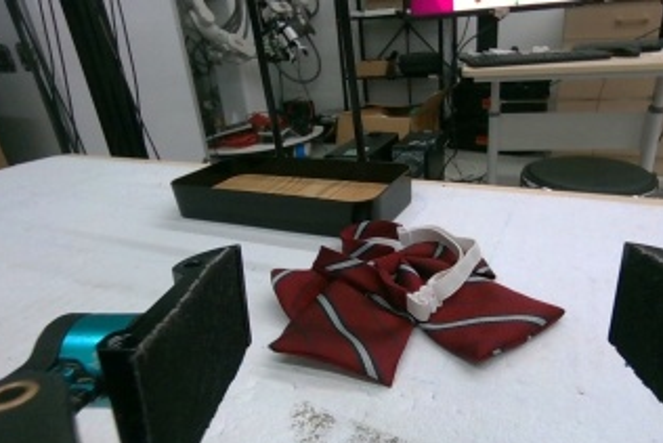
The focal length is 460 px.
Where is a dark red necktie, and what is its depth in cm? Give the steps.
Position in the image: (347, 299)
Edges: (275, 268), (520, 344)
Apparent size = √((520 - 275)² + (344 - 268)²) = 257 px
True size ≈ 14.1 cm
Depth = focal length · true size / apparent size = 460 · 14.1 / 257 = 25.2 cm
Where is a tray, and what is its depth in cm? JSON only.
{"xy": [296, 204], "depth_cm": 34.3}
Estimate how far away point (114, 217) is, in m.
0.416
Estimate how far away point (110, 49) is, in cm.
125.0
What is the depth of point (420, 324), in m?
0.235
